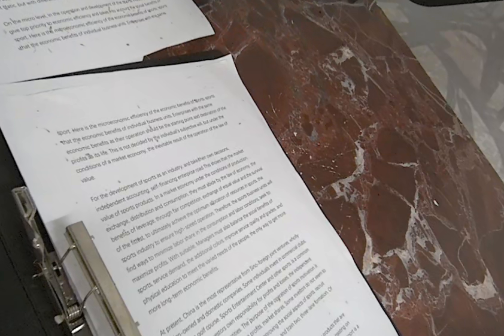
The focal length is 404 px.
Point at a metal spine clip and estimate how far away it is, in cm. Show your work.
Position in the image: (104, 287)
Edges: (59, 324), (118, 293)
Span in the image = √((118 - 59)² + (324 - 293)²) = 67 px
Physical span ≈ 3.6 cm
Distance from the camera = focal length × physical span / span in the image = 404 × 3.6 / 67 = 21.7 cm
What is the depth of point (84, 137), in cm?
26.0
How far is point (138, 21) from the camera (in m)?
0.337
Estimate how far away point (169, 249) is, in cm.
25.6
